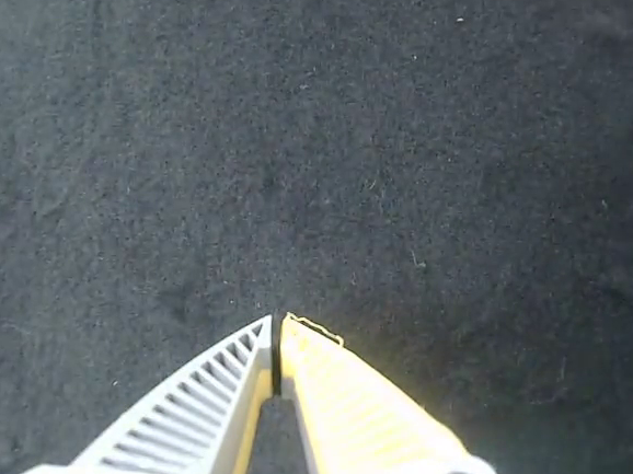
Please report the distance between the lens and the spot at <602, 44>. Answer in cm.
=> 16.9 cm
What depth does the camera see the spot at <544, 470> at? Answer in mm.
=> 136 mm
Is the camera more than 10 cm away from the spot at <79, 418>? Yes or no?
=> yes
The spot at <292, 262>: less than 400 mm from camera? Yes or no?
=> yes
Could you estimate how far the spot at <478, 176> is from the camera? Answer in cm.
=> 16.1 cm
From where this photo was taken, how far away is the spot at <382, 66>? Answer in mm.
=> 177 mm
